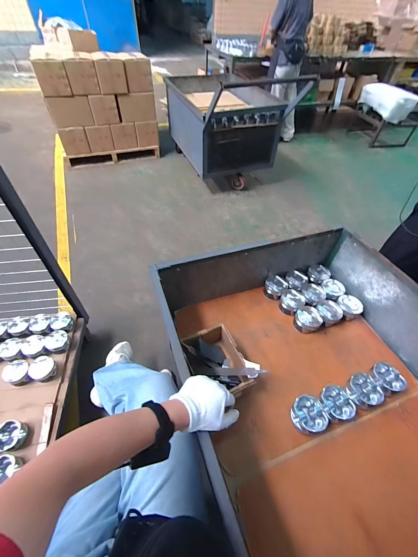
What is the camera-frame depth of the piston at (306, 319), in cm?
84.4
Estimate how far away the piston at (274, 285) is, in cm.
93.2
